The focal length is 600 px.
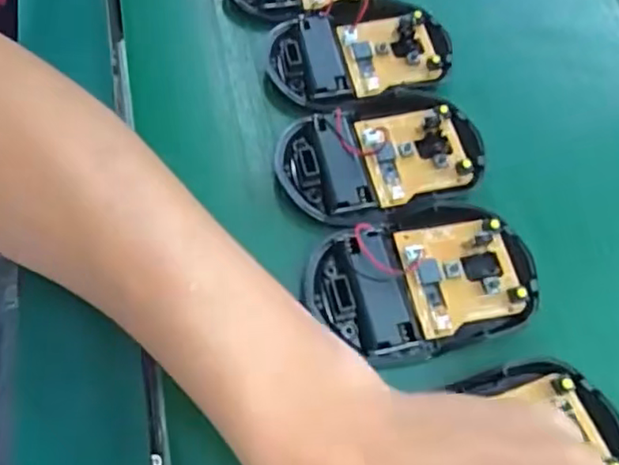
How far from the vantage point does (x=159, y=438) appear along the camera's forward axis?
0.251 metres

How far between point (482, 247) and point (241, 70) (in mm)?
148

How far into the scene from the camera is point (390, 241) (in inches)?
11.24

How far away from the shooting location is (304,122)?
0.957 feet

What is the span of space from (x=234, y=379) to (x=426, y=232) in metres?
0.119

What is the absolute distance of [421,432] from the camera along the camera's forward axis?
201mm

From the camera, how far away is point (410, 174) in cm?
29.3

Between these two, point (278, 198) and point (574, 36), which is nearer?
point (278, 198)

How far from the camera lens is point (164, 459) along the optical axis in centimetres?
25.1

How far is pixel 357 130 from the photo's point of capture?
0.296 m

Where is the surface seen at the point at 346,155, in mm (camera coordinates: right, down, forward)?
(16, -37, 284)

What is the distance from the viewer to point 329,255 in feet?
0.892

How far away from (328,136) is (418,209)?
0.053 metres

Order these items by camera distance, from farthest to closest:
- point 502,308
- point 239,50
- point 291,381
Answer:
point 239,50
point 502,308
point 291,381

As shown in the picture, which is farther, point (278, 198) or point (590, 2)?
point (590, 2)

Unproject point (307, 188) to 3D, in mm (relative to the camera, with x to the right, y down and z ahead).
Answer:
(-2, -22, 284)

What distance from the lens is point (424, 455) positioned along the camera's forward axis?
0.195 meters

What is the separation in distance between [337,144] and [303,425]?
13.4 cm

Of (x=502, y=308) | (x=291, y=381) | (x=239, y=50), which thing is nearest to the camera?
(x=291, y=381)

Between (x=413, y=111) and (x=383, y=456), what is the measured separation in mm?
167

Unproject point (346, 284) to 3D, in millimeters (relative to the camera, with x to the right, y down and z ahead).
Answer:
(14, 19, 262)

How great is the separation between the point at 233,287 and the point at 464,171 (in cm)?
13.4

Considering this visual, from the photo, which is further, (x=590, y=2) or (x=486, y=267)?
(x=590, y=2)
